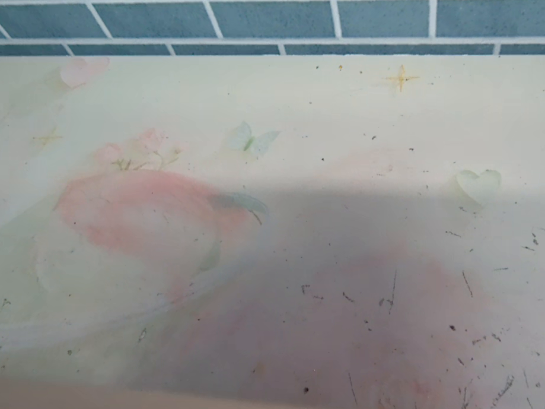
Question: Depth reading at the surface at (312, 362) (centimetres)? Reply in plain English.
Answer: The camera is separated from the surface at (312, 362) by 24.2 centimeters.

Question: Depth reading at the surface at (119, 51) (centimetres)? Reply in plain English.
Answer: The camera is separated from the surface at (119, 51) by 52.4 centimeters.

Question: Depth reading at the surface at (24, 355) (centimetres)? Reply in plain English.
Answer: The camera is separated from the surface at (24, 355) by 30.9 centimeters.

